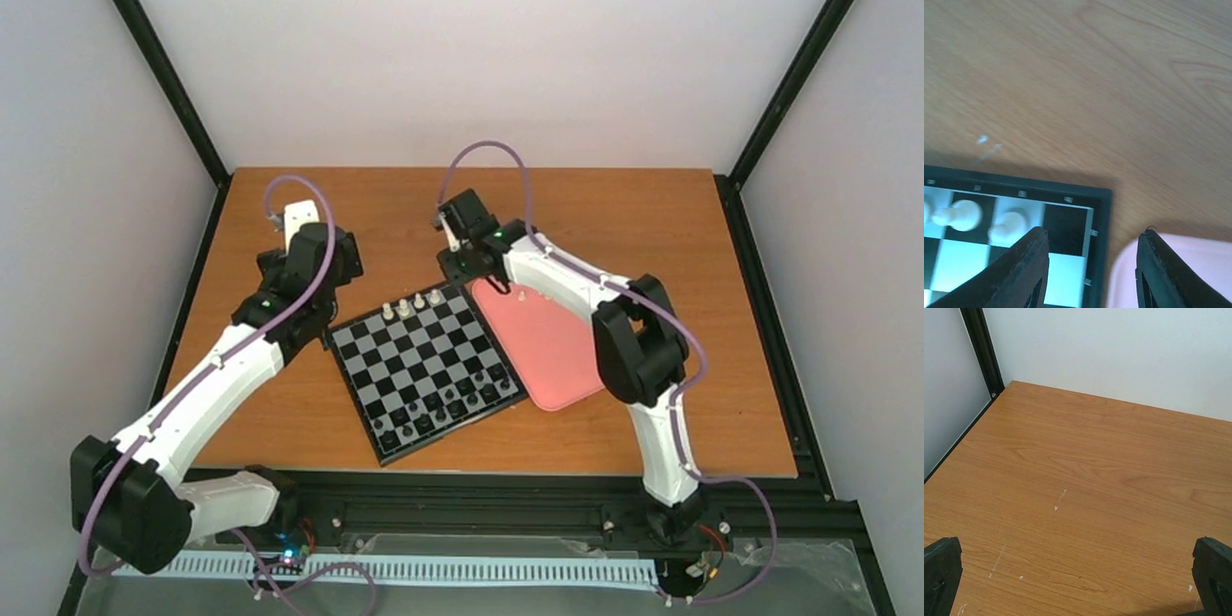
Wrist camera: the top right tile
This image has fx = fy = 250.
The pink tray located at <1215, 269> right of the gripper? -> Yes
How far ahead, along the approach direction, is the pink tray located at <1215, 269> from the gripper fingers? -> 5.7 centimeters
